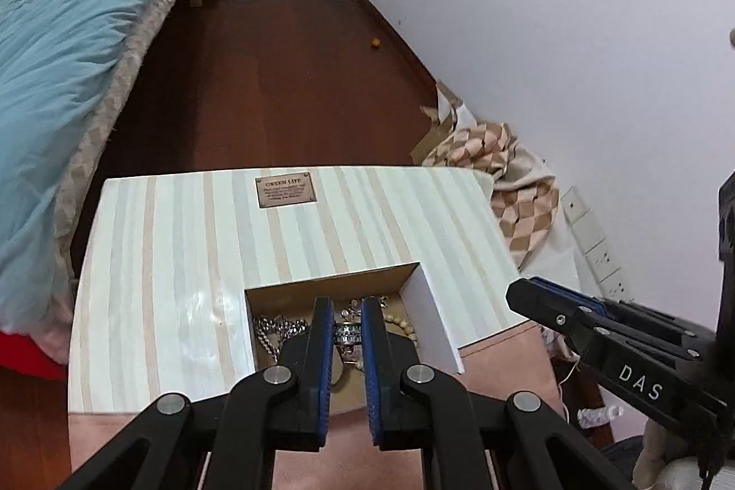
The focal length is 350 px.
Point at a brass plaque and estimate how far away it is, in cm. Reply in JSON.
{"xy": [285, 190], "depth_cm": 45.1}
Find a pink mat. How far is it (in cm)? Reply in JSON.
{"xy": [342, 481], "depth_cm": 26.1}
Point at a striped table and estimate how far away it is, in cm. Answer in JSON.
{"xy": [185, 262], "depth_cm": 37.0}
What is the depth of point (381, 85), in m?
1.441
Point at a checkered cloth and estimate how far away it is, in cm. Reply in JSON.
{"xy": [500, 161], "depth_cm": 83.3}
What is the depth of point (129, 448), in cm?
4.6
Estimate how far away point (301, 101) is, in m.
1.288
